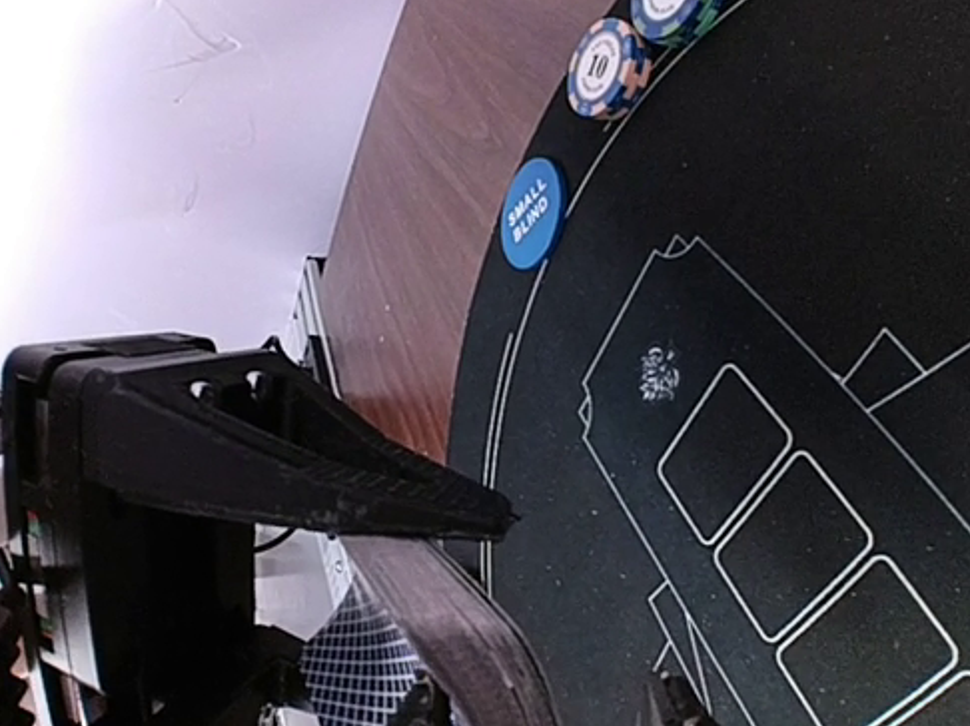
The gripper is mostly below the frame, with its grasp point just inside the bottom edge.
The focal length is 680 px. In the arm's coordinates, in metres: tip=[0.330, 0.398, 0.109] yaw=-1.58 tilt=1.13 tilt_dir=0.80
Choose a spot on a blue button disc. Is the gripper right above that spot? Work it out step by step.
Blue button disc: pixel (533, 216)
Where the gripper would land: (552, 707)
Gap right in the image ≈ -0.133 m
Gap up in the image ≈ 0.155 m
Image right, in the arm's axes = (cos(yaw), sin(yaw)) = (cos(-1.58), sin(-1.58)) = (-0.009, -1.000)
Image up, in the arm's axes = (-sin(yaw), cos(yaw)) = (1.000, -0.009)
Move = gap right · image right + gap up · image up = -0.133 · (-0.009, -1.000) + 0.155 · (1.000, -0.009) = (0.156, 0.132) m
Target = tip + move = (0.330, 0.398) + (0.156, 0.132) = (0.486, 0.530) m
Length of the move = √(0.156² + 0.132²) = 0.204 m
Lined up (within 0.02 m)? 0.204 ≥ 0.02, so no
